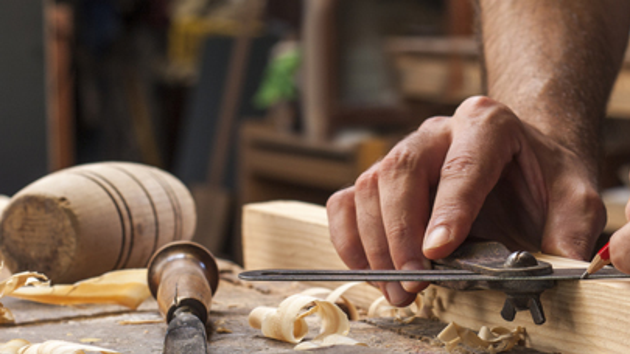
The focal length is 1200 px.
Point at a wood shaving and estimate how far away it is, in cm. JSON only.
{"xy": [94, 291], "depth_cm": 58.1}
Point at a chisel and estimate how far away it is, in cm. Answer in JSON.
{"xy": [184, 300], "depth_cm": 50.8}
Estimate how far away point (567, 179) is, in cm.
55.7
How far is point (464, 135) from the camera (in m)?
0.535
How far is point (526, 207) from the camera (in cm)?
57.1
